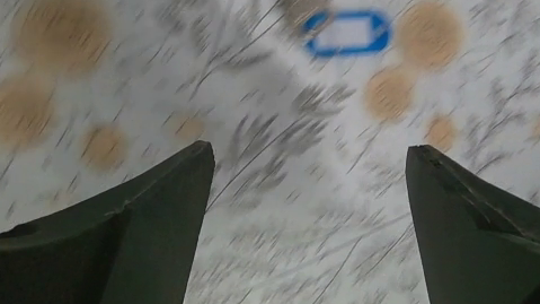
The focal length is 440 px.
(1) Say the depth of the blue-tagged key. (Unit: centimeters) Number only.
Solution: 23.1
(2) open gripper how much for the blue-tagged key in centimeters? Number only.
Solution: 2.3
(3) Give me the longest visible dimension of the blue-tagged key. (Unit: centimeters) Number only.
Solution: 4.1
